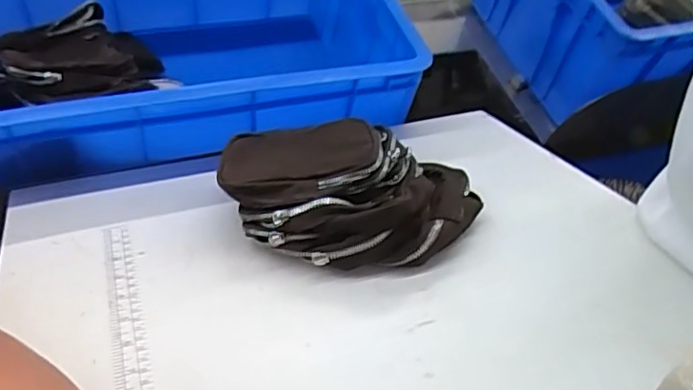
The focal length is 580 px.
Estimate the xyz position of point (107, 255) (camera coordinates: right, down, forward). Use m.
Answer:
(-0.190, 0.048, 0.460)

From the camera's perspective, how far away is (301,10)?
36.31 inches

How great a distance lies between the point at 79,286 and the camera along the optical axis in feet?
1.398

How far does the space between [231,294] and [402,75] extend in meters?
0.323

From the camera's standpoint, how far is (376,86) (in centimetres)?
63.2

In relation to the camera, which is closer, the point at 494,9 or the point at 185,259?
the point at 185,259

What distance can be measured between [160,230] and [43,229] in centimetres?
10.0

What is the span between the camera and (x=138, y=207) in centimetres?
52.2

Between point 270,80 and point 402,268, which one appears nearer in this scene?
point 402,268

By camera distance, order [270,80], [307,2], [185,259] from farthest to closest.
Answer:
[307,2]
[270,80]
[185,259]

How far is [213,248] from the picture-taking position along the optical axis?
0.473 m

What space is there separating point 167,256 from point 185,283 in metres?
0.037

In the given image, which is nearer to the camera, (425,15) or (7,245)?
(7,245)

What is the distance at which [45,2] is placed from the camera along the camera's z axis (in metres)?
0.769

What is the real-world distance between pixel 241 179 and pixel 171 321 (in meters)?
0.120

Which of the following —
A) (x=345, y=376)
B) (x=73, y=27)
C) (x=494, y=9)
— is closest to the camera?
(x=345, y=376)

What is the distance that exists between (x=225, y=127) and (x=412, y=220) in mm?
253

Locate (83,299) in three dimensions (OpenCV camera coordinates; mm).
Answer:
(-188, 74, 413)

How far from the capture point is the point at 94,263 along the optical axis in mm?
450

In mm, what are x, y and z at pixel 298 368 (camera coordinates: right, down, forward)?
(-34, 123, 409)

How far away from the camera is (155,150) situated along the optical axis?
590 millimetres

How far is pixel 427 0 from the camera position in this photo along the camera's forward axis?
1.060 metres

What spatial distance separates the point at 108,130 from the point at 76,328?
0.226 m
